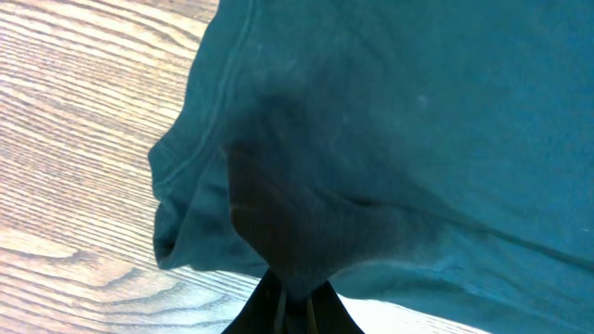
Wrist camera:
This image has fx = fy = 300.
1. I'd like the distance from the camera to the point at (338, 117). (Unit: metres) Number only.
0.184
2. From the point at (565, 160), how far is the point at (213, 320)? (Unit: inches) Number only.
9.6
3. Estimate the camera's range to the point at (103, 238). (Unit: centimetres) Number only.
19.6
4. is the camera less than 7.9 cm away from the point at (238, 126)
No.
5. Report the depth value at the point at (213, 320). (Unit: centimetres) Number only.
19.9
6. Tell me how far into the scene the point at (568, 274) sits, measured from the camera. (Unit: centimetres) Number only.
18.5
